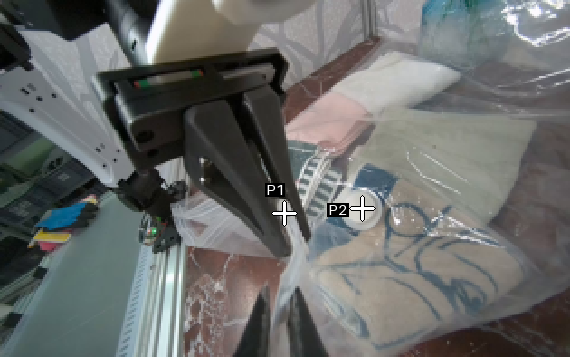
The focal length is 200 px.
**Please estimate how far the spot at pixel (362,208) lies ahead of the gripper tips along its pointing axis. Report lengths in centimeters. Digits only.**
15.9

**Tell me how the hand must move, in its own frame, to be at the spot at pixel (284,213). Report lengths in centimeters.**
right: 0.2; up: 2.3; forward: 2.8

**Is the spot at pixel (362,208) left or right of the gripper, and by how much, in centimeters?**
right: 10.8

